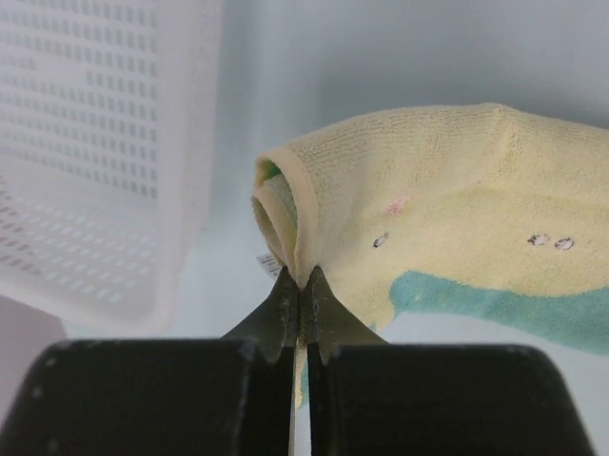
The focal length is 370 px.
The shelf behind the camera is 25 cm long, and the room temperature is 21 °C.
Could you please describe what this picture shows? A black gripper is pinching a pale yellow and teal piece of fabric on a light surface, with a white perforated plastic basket to the left.
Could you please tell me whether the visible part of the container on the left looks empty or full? It looks empty.
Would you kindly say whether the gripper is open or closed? Closed, pinching the fabric.
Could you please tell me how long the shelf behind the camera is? 25 cm
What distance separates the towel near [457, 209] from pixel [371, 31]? approx. 0.111 m
